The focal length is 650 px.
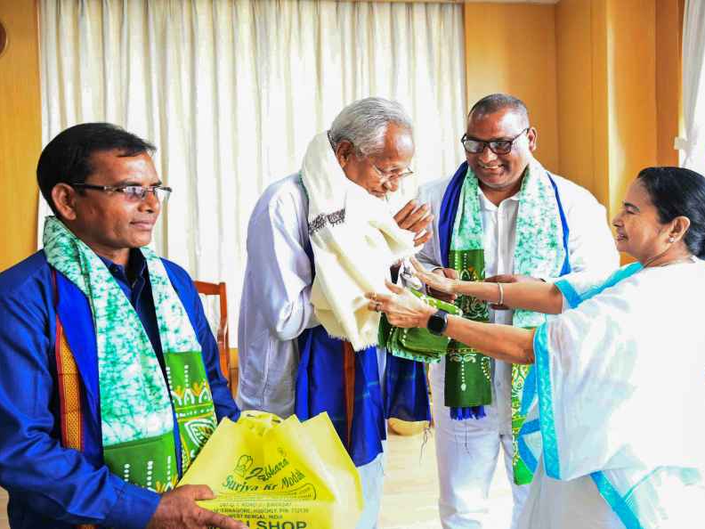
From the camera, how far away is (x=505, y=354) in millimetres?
1685

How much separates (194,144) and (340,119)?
317 cm

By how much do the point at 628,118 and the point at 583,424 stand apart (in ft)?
10.3

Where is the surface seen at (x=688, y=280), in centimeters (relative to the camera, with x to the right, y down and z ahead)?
(81, 4, 158)

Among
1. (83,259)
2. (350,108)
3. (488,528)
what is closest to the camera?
(83,259)

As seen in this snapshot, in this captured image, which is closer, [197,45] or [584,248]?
[584,248]

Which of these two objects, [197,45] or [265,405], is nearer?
[265,405]

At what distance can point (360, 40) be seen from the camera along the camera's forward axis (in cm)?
485

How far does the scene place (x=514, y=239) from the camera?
2312mm

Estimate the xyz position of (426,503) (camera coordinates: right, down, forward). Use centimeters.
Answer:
(37, 120, 326)

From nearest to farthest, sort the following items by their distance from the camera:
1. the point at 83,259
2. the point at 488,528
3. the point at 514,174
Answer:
the point at 83,259
the point at 514,174
the point at 488,528

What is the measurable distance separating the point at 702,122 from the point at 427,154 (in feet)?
6.46

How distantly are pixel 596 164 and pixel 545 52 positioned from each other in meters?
1.11

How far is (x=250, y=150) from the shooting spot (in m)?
4.82

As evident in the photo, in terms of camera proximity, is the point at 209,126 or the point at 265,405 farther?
the point at 209,126

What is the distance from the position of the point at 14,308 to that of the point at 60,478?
0.33 metres

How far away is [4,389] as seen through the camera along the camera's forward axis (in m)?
1.20

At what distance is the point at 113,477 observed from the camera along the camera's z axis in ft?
4.19

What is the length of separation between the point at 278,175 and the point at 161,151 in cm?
86

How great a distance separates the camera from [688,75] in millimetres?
3611

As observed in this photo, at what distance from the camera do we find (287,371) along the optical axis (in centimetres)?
184

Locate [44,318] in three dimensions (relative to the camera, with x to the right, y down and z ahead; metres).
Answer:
(-0.59, 0.10, 1.26)

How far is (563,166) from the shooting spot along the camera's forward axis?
4931 millimetres
